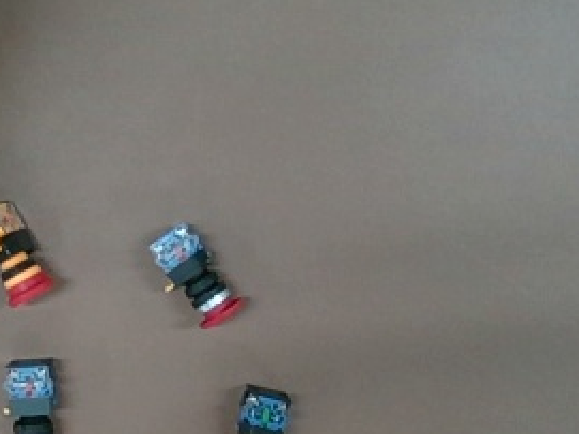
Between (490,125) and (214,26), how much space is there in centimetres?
22.1

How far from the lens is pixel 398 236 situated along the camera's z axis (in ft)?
2.158

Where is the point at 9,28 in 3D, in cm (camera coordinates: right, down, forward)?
(-20.9, -14.1, 60.5)

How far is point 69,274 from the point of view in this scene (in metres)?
0.623

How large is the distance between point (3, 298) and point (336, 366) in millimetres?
266

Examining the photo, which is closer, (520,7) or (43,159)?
(43,159)

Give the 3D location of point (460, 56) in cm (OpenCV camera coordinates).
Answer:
(12.5, -11.9, 65.6)

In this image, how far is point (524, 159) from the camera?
26.30 inches

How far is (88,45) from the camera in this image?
2.015 ft

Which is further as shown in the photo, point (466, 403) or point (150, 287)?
point (466, 403)

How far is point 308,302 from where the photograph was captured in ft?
2.136

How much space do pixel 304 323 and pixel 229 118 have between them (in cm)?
16.8

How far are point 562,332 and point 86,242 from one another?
379mm

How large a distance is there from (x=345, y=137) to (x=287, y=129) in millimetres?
44

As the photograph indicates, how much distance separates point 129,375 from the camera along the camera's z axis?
2.081 feet

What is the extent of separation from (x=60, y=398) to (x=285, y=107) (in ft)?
0.933

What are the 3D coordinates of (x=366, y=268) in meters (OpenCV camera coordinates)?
(0.057, 0.040, 0.656)

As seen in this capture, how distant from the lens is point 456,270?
2.186 feet

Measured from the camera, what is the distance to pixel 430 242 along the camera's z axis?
0.662 metres

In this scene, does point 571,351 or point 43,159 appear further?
point 571,351

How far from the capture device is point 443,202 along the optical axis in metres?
0.661
